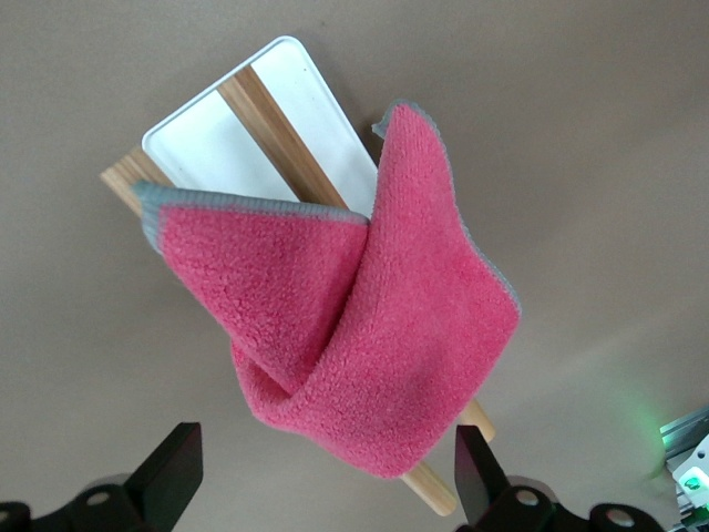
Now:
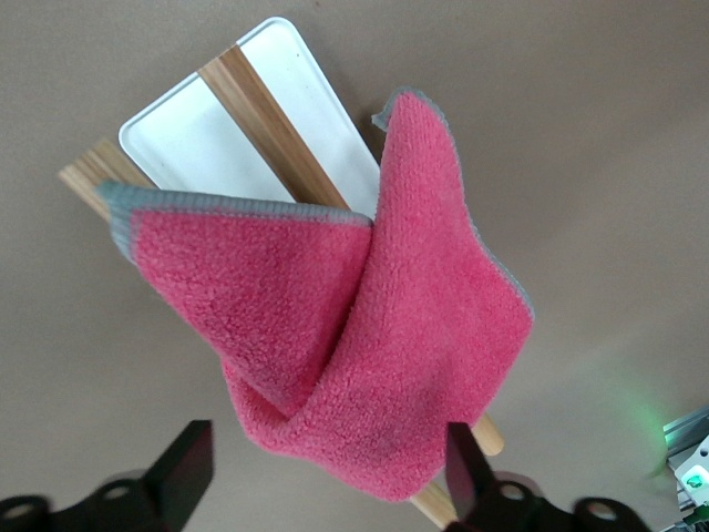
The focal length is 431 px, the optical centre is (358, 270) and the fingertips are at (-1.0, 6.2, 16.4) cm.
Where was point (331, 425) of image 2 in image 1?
[329, 401]
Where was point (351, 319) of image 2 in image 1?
[348, 306]
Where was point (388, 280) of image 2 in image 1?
[381, 272]
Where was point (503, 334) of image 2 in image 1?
[491, 326]
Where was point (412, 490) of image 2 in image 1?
[404, 467]
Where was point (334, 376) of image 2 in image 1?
[331, 356]
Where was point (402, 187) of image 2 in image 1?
[396, 190]
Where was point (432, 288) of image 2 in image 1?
[423, 281]
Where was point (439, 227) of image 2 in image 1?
[429, 226]
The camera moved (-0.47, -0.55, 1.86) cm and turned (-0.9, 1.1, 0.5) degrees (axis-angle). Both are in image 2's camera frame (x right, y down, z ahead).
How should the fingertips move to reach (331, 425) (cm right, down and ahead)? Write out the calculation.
Match in image 1: (329, 401)
Lens distortion: small
Corrected for the turn = (329, 401) rotated by (0.9, -1.1, -0.5) degrees = (322, 394)
Shift in y = 394 - 425 = -31 px
Pixels from centre = 394 - 270 = 124 px
Depth = (focal length × move down - pixels from centre × move ahead) / shift = (431 × (-0.55) - 124 × 1.86) / (-31) = (-237.05 - 230.64) / (-31) = -467.69 / (-31) = 15.1 cm
Right of the camera = (x - centre x) × depth / focal length = (331 - 358) × 15.1 / 431 = -0.9 cm
Down from the camera = (y - centre y) × depth / focal length = (425 - 270) × 15.1 / 431 = 5.4 cm
Offset = (right, down, depth) - fingertips = (-0.9, 5.4, 15.1) - (-1.0, 6.2, 16.4) = (0.1, -0.8, -1.3) cm
Between the fingers? yes
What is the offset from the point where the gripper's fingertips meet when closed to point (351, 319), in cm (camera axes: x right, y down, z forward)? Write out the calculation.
Match in image 1: (348, 306)
Lens distortion: small
Corrected for the turn = (348, 306) rotated by (0.9, -1.1, -0.5) degrees = (340, 299)
Shift in y = 299 - 319 = -20 px
Pixels from centre = 299 - 270 = 29 px
Depth = (focal length × move down - pixels from centre × move ahead) / shift = (431 × (-0.55) - 29 × 1.86) / (-20) = (-237.05 - 53.94) / (-20) = -290.99 / (-20) = 14.5 cm
Right of the camera = (x - centre x) × depth / focal length = (351 - 358) × 14.5 / 431 = -0.2 cm
Down from the camera = (y - centre y) × depth / focal length = (319 - 270) × 14.5 / 431 = 1.6 cm
Offset = (right, down, depth) - fingertips = (-0.2, 1.6, 14.5) - (-1.0, 6.2, 16.4) = (0.8, -4.6, -1.9) cm
Between the fingers? no
